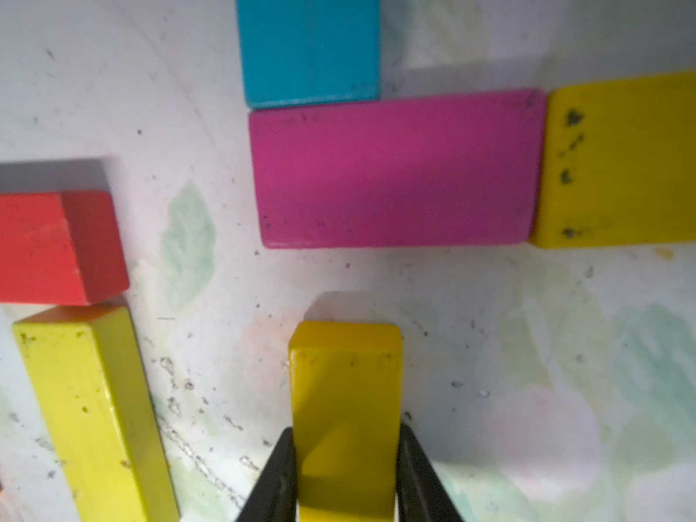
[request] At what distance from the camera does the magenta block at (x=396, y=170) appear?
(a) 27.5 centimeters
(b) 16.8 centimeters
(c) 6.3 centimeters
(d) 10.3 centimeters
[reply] (c)
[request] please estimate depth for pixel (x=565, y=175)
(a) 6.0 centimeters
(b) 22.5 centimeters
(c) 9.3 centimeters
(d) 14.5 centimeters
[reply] (a)
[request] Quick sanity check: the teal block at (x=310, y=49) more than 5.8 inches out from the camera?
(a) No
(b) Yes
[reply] (a)
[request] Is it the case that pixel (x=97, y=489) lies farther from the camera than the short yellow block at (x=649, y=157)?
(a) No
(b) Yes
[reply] (b)
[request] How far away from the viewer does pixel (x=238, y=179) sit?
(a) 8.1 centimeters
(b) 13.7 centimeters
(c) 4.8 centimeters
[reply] (a)
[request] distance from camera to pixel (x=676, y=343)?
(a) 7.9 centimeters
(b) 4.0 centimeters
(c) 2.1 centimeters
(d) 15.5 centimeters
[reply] (a)
